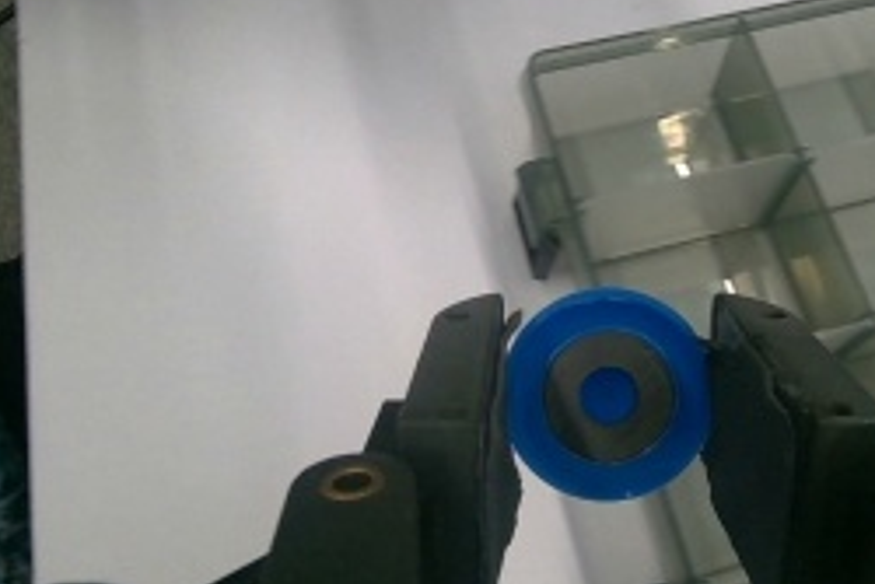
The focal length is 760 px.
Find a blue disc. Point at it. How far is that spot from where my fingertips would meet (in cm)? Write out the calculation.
Where the fingertips would meet: pixel (601, 365), depth ~ 11.2 cm
Blue disc: pixel (607, 365), depth ~ 9.6 cm
Forward = object depth - fingertip depth = 9.6 - 11.2 = -1.6 cm
Right of the fingertips ~ -0.1 cm
Down from the fingertips ~ -0.1 cm
Total distance = sqrt(forward**2 + right**2 + down**2) = sqrt((-1.6)**2 + (-0.1)**2 + (-0.1)**2) = 1.6 cm
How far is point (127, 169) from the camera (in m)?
0.242
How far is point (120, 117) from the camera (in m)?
0.249
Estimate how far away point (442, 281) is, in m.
0.231
